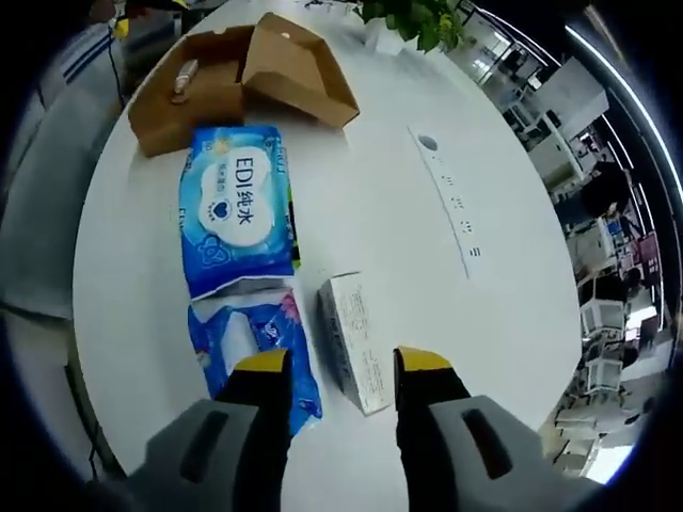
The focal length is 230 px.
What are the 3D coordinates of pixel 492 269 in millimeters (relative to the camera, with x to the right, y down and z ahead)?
(244, 28, 306)

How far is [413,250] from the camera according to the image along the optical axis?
272 millimetres

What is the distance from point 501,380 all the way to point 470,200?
31.3 cm

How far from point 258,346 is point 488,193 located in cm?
45.3

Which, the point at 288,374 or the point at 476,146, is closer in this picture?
the point at 288,374

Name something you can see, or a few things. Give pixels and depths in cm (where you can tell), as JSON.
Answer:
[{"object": "white power strip", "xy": [449, 204], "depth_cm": 31.8}, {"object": "small white carton", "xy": [352, 340], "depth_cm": 15.8}, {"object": "shoe box", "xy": [240, 79]}, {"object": "blue wipes pack", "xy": [237, 207], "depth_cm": 19.0}]

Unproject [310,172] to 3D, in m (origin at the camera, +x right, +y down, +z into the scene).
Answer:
(-0.041, -0.100, 0.266)

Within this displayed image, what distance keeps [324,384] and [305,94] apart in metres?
0.315

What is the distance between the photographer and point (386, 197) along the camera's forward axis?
0.935ft

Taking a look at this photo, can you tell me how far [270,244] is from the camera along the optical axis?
19.2 cm

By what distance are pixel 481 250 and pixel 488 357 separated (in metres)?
0.170

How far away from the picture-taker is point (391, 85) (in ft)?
1.313

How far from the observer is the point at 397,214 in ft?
0.924

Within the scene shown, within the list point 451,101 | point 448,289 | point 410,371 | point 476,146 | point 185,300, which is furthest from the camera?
point 451,101

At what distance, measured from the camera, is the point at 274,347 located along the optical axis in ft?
0.490

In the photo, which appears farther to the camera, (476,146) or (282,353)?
(476,146)

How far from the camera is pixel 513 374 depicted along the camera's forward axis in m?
0.261

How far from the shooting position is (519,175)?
0.459 metres
